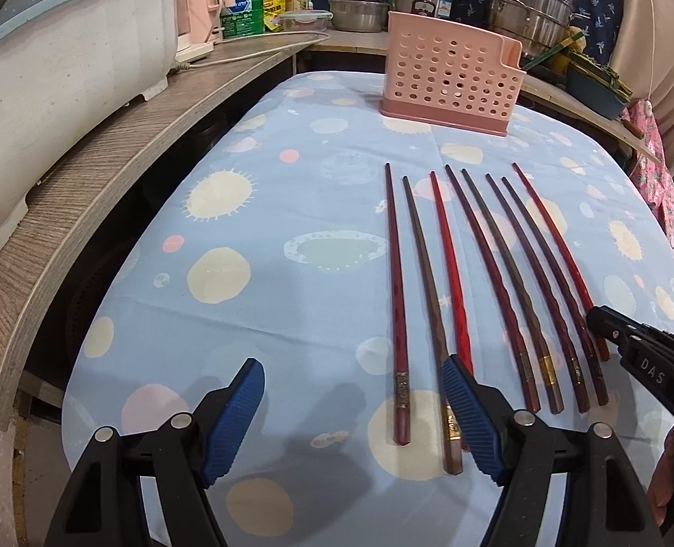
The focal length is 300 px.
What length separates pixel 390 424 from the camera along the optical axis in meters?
0.143

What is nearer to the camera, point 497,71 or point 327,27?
point 497,71

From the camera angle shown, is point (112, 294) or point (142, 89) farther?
point (142, 89)

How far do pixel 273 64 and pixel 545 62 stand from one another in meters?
0.844

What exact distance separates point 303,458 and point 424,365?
0.285 ft

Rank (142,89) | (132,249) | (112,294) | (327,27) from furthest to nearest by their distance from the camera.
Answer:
(327,27) > (142,89) > (132,249) > (112,294)

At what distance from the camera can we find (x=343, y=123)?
0.332 meters

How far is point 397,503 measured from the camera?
0.380 ft

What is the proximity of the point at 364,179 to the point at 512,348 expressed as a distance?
0.188 metres

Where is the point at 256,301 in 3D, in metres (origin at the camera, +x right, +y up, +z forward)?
(-0.052, -0.018, 0.187)

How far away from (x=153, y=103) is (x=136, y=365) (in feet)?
0.989

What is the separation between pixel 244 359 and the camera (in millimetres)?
164

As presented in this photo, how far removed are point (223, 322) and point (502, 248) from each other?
215mm

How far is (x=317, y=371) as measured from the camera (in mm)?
161

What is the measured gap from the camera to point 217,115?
1.285ft

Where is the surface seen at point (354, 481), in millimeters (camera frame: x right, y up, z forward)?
(8, -106, 124)

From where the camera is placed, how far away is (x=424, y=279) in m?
0.197

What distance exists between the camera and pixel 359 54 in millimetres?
548

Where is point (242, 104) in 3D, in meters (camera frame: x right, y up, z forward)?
(-0.159, 0.280, 0.417)

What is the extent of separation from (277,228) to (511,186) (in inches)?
9.37

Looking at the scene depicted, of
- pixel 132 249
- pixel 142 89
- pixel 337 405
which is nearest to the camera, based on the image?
pixel 337 405

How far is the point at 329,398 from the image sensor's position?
0.499ft

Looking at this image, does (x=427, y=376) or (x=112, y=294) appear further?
(x=112, y=294)
